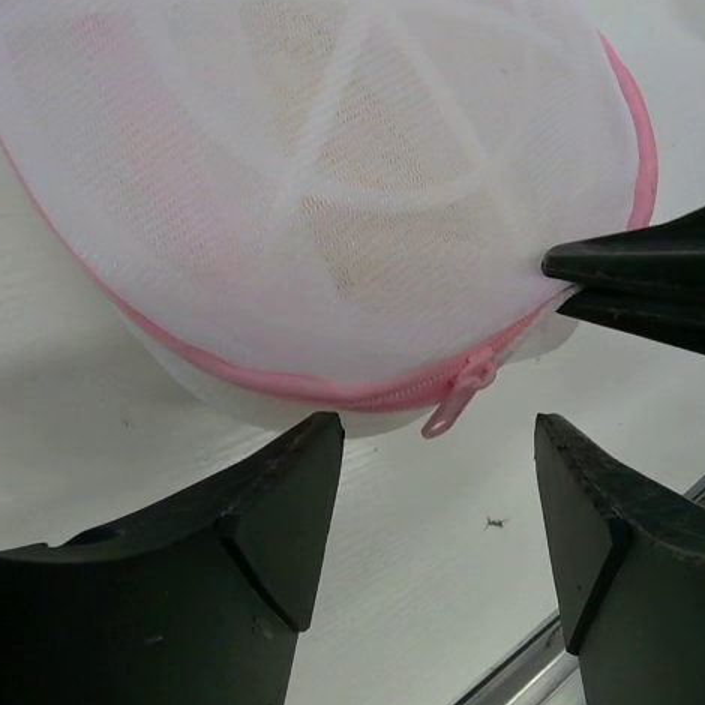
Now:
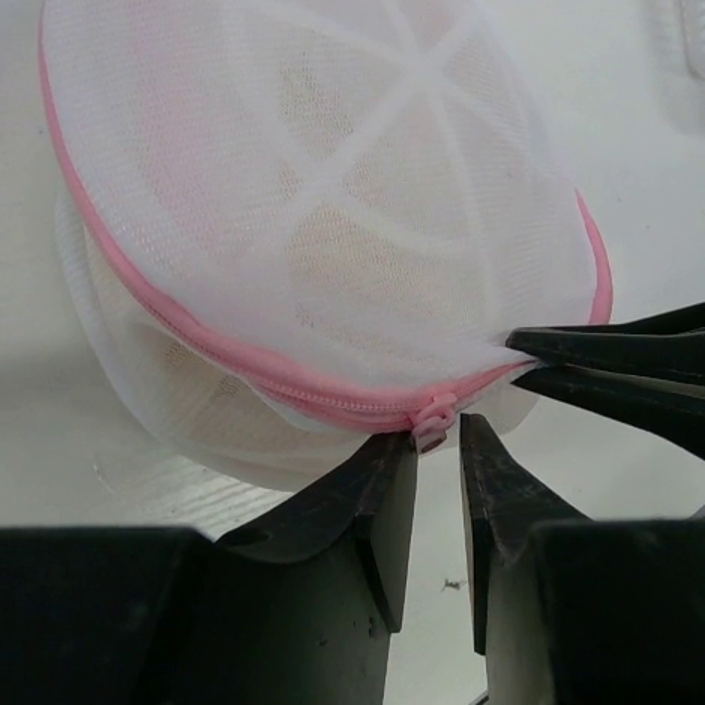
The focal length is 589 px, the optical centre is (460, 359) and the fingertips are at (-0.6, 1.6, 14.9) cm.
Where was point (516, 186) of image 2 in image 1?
[517, 80]
